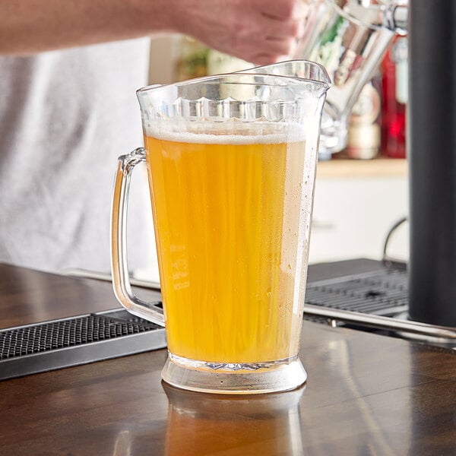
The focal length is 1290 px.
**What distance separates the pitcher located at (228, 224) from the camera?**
87.8 cm

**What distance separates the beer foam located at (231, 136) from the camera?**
87.0 cm

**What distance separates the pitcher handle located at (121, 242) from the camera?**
96.8 cm

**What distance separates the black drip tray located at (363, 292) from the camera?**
129.7 cm

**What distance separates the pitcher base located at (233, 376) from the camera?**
88.4 cm

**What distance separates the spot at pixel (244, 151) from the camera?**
87.1 cm

